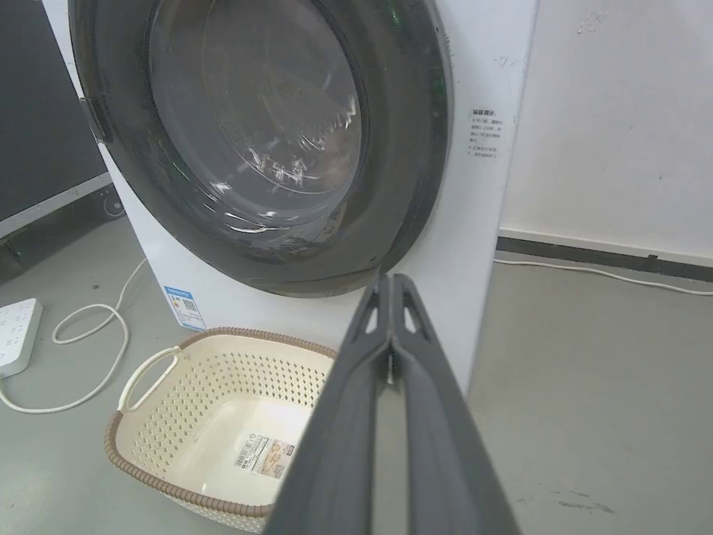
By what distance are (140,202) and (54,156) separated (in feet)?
2.585

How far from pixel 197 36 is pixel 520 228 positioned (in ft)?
2.751

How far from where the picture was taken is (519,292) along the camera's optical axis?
0.874 m

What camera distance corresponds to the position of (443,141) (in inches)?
12.83

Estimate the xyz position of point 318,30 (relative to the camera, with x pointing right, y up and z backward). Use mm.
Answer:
(-41, 252, -382)

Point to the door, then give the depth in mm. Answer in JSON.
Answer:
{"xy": [258, 127], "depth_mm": 499}

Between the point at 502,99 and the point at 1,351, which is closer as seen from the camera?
the point at 502,99

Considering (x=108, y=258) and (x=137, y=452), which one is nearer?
(x=137, y=452)

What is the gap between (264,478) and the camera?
0.561m

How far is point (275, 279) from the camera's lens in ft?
1.760

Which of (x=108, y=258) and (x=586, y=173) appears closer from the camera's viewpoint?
(x=586, y=173)

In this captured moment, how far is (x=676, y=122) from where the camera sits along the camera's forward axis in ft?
2.277

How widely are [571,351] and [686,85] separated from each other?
0.585 meters

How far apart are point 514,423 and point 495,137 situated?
48.9 cm

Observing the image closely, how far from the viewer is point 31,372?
0.782 metres

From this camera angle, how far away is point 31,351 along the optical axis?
83.5cm

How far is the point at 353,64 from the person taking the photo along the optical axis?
345mm

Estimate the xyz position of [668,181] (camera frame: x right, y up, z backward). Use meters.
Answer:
(0.705, 0.195, -0.757)
